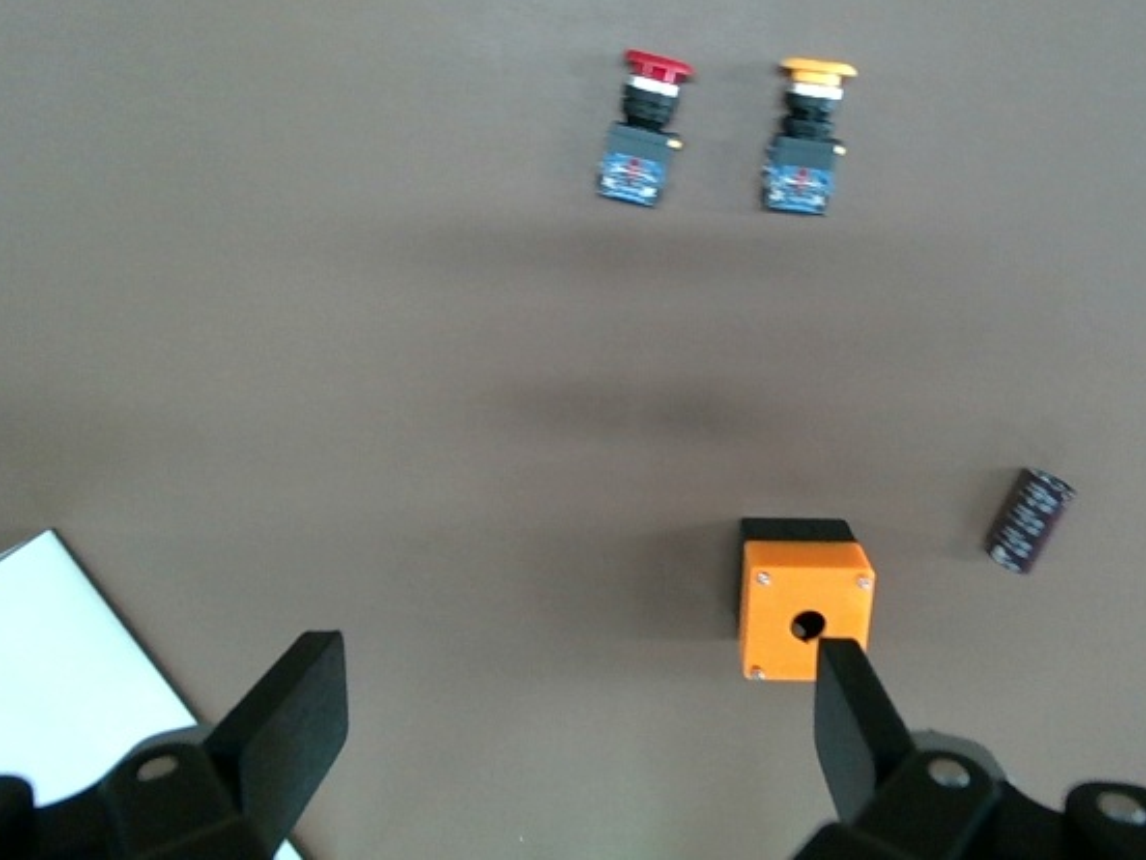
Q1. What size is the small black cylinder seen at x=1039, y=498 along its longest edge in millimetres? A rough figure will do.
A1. Approx. 66 mm.

